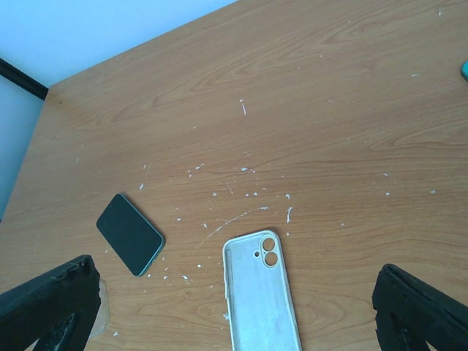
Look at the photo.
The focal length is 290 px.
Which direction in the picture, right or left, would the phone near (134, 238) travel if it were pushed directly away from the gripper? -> Left
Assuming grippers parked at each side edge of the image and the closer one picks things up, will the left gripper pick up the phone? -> Yes
